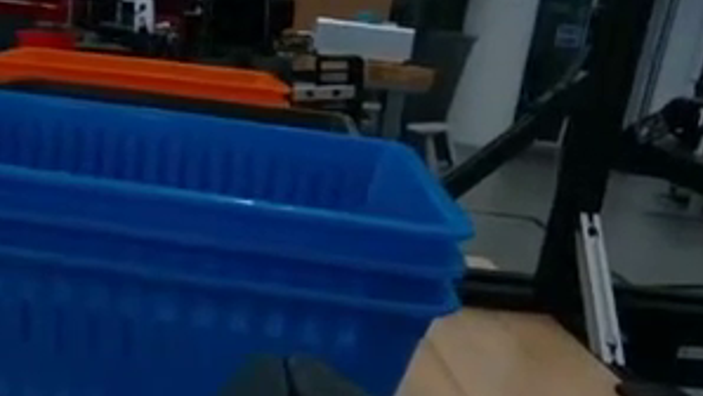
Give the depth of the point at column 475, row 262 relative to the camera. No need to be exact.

Its depth is about 96 cm.

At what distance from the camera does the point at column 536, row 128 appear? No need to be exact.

Around 79 cm.

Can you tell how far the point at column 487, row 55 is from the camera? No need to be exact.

Looks like 556 cm.

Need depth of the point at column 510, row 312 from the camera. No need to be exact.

The depth is 81 cm.

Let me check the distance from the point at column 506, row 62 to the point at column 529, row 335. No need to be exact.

Around 501 cm.

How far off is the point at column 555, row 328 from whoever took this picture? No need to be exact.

The camera is 79 cm from the point at column 555, row 328.

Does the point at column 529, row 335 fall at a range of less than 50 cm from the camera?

no

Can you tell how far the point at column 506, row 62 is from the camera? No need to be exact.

That's 558 cm.

